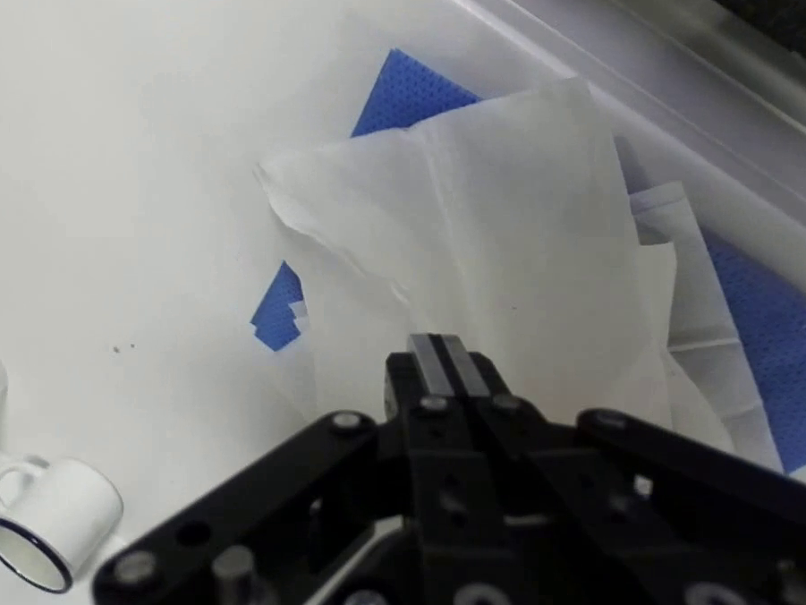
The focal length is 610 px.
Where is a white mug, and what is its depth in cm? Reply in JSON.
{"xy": [60, 516], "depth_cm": 51.3}
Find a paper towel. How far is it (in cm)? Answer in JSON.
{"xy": [521, 203], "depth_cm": 25.6}
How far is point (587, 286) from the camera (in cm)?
26.3
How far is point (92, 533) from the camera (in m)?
0.532
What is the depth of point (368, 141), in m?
0.267
